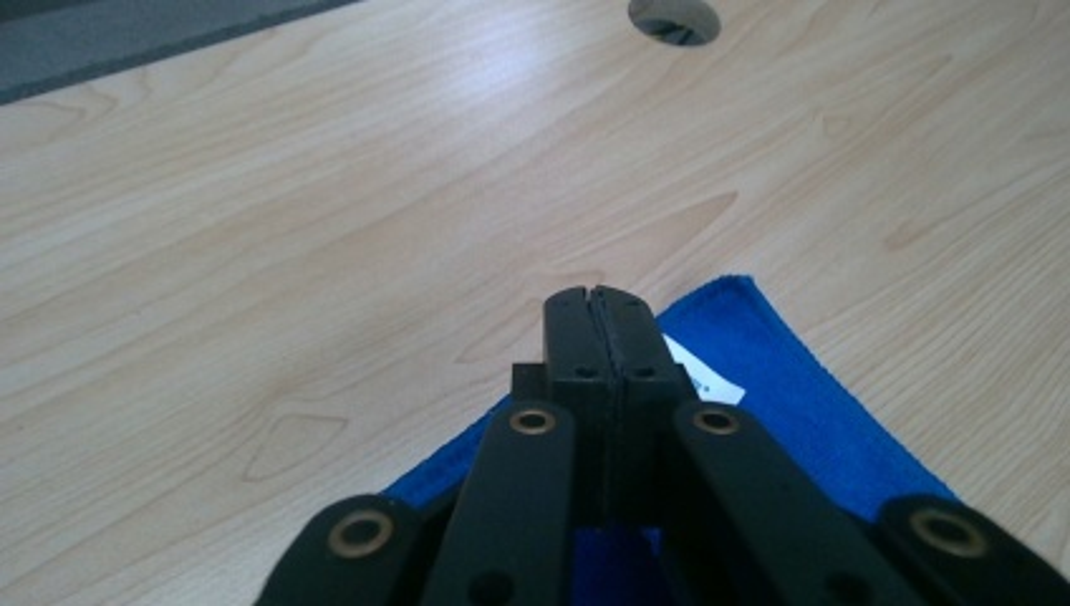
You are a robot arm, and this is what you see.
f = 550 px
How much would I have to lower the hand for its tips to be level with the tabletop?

I'd estimate 6.3 cm.

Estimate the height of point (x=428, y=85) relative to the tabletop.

Its height is 0.0 cm.

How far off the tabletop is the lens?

It's 16.4 cm up.

